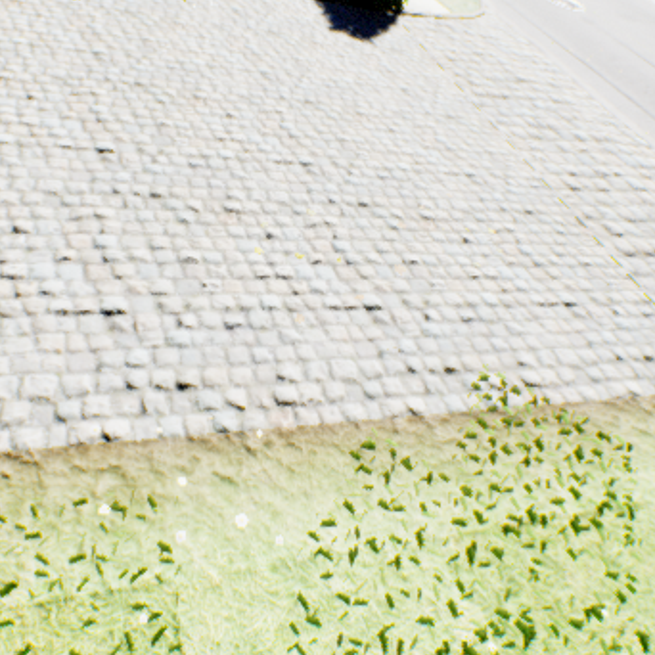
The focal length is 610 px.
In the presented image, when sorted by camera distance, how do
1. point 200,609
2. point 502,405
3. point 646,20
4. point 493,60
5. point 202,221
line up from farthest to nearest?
point 646,20
point 493,60
point 202,221
point 502,405
point 200,609

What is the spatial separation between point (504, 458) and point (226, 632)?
8.79 ft

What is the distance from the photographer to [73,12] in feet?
28.9

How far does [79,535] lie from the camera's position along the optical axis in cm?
398

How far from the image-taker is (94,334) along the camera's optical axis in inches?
197

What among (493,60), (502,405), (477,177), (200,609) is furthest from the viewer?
(493,60)

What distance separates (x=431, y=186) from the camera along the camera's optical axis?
8163 millimetres

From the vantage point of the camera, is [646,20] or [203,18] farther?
[646,20]

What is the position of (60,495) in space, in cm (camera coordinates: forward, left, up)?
(410, 177, -108)

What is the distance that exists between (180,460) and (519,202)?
611cm

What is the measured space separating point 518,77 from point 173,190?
27.5 feet

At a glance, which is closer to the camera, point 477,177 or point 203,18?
point 477,177

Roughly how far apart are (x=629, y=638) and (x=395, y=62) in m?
9.43

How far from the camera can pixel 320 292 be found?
20.1 feet

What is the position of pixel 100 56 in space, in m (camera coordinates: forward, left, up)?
(8.12, 3.24, 3.87)

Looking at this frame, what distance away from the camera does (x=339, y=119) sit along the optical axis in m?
8.77

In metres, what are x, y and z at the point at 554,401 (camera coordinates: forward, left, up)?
(6.06, -2.12, -0.65)

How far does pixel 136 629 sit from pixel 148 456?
1098 mm

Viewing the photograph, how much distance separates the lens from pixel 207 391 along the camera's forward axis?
497cm

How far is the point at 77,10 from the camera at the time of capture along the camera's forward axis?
8.90 meters

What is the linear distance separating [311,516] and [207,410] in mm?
1102

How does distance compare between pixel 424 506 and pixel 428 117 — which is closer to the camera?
pixel 424 506

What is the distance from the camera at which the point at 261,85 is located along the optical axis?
8.85m
